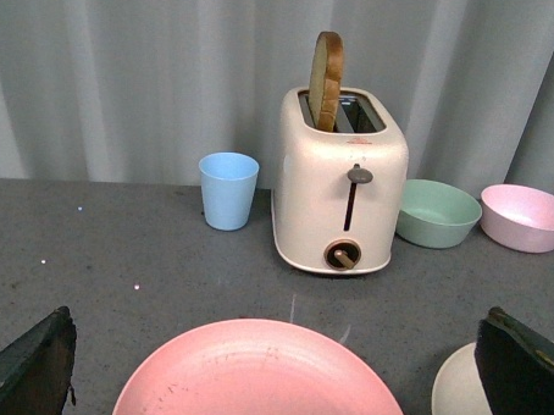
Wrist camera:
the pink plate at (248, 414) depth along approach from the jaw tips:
7.6 inches
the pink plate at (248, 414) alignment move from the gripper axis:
0.3 inches to the right; 10.6 inches down
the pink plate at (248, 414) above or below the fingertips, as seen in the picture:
below
